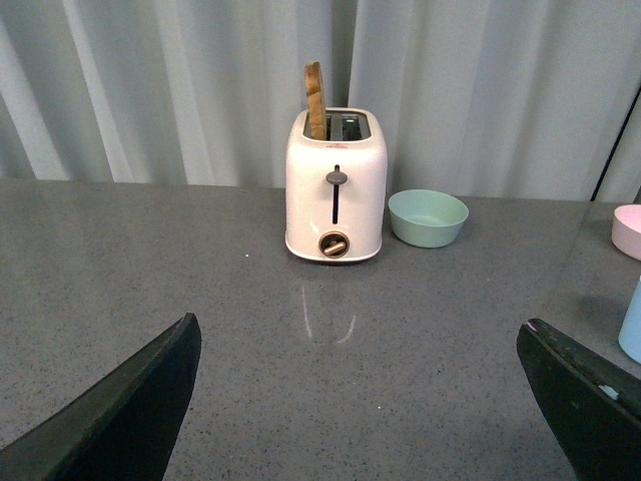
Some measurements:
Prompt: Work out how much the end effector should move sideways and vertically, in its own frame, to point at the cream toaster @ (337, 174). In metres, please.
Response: right: 0.011 metres, then down: 0.086 metres

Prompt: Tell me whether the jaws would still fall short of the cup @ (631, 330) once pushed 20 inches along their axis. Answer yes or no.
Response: no

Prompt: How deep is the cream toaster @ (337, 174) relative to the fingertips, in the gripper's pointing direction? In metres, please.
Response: 0.351 metres

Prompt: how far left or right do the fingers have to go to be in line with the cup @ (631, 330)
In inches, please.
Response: right: 12.4 inches

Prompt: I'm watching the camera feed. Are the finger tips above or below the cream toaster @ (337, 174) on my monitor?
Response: below

